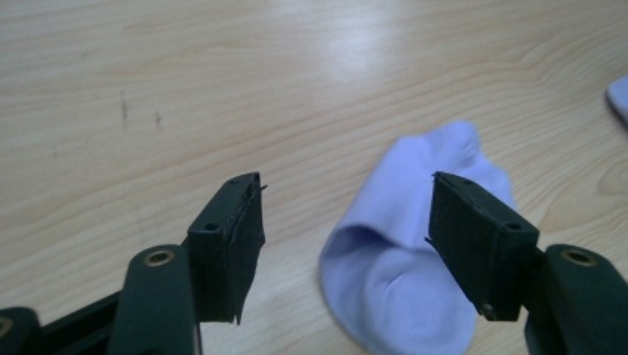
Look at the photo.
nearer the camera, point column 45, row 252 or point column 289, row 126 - Point column 45, row 252
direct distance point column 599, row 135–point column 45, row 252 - 35.0 centimetres
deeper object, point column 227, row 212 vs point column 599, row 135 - Point column 599, row 135
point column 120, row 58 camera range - 24.4 centimetres
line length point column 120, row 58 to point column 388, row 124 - 20.8 centimetres
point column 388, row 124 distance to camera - 21.9 centimetres
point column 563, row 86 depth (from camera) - 25.0 centimetres
